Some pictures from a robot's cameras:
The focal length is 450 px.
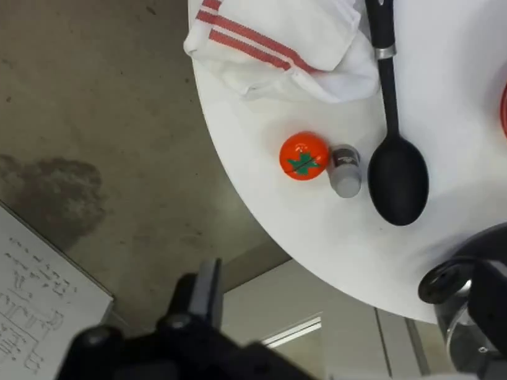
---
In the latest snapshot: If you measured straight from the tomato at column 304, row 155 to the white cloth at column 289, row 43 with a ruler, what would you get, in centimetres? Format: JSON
{"estimate_cm": 12.6}

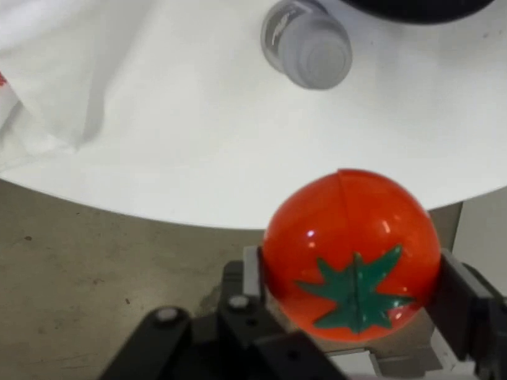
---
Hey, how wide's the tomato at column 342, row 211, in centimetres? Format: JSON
{"estimate_cm": 5.6}

